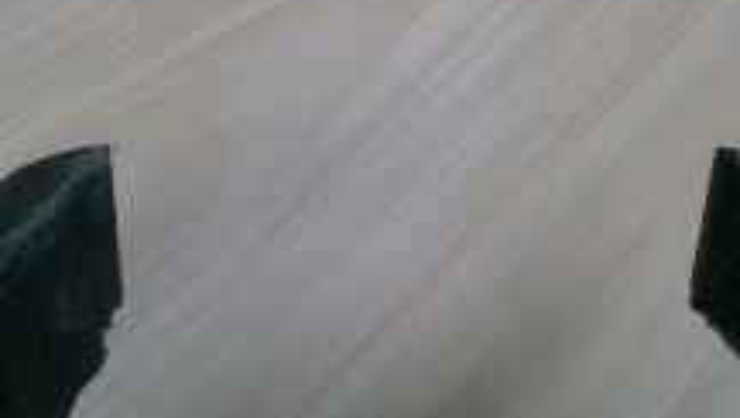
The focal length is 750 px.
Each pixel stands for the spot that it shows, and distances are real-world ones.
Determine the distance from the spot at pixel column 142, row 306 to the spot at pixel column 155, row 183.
Around 2.6 cm
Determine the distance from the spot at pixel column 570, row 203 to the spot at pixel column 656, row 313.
Around 2.7 cm
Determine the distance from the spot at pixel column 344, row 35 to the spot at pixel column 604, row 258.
Around 7.5 cm
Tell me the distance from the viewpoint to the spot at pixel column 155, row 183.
Around 15.0 cm
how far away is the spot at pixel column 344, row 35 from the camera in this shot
Around 17.1 cm
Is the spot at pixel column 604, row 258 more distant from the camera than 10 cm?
Yes
